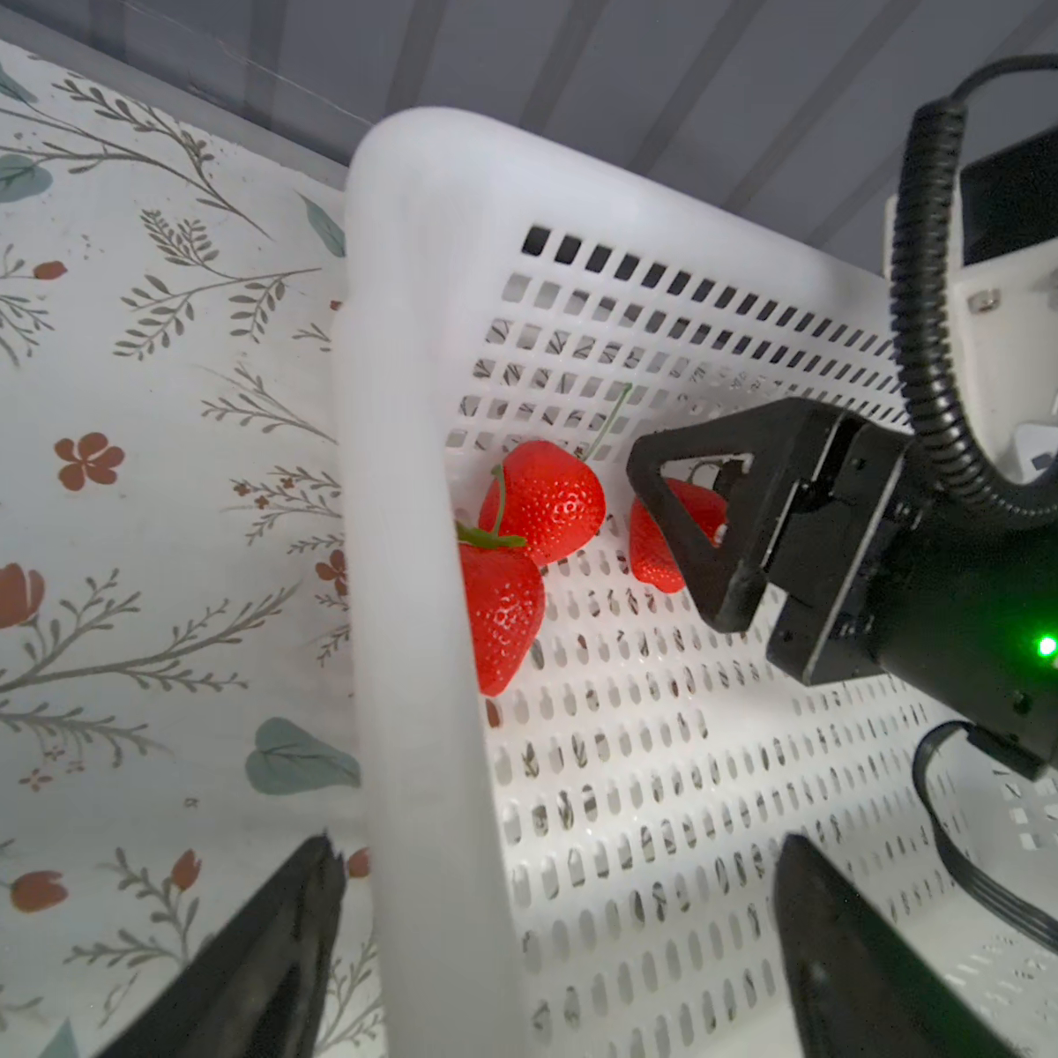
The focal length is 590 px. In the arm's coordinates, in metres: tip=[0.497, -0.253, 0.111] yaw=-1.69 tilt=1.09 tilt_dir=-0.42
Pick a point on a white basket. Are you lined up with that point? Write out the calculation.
White basket: at (580, 824)
Going straight down, the gripper lands at: (393, 884)
Error right in the image: about 0.059 m
Error up in the image: about 0.016 m
Image right, in the arm's axes = (cos(yaw), sin(yaw)) = (cos(-1.69), sin(-1.69)) = (-0.119, -0.993)
Image up, in the arm's axes = (-sin(yaw), cos(yaw)) = (0.993, -0.119)
Move = error right * image right + error up * image up = 0.059 * (-0.119, -0.993) + 0.016 * (0.993, -0.119) = (0.009, -0.060) m
Goal = tip + move = (0.497, -0.253) + (0.009, -0.060) = (0.506, -0.313) m
Length of the move = sqrt(0.009^2 + (-0.060)^2) = 0.061 m
Lined up (within 0.02 m)? 0.061 >= 0.02, so no
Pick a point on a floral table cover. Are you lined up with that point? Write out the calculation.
Floral table cover: at (33, 714)
Going straight down, the gripper lands at: (393, 884)
Error right in the image: about -0.091 m
Error up in the image: about 0.032 m
Image right, in the arm's axes = (cos(yaw), sin(yaw)) = (cos(-1.69), sin(-1.69)) = (-0.119, -0.993)
Image up, in the arm's axes = (-sin(yaw), cos(yaw)) = (0.993, -0.119)
Move = error right * image right + error up * image up = -0.091 * (-0.119, -0.993) + 0.032 * (0.993, -0.119) = (0.043, 0.087) m
Goal = tip + move = (0.497, -0.253) + (0.043, 0.087) = (0.540, -0.166) m
Length of the move = sqrt(0.043^2 + 0.087^2) = 0.097 m
Lined up (within 0.02 m)? 0.097 >= 0.02, so no
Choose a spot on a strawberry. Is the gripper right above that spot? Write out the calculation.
Strawberry: at (556, 501)
Going straight down, the gripper lands at: (393, 884)
Error right in the image: about 0.025 m
Error up in the image: about 0.096 m
Image right, in the arm's axes = (cos(yaw), sin(yaw)) = (cos(-1.69), sin(-1.69)) = (-0.119, -0.993)
Image up, in the arm's axes = (-sin(yaw), cos(yaw)) = (0.993, -0.119)
Move = error right * image right + error up * image up = 0.025 * (-0.119, -0.993) + 0.096 * (0.993, -0.119) = (0.092, -0.036) m
Goal = tip + move = (0.497, -0.253) + (0.092, -0.036) = (0.589, -0.289) m
Length of the move = sqrt(0.092^2 + (-0.036)^2) = 0.099 m
Lined up (within 0.02 m)? 0.099 >= 0.02, so no
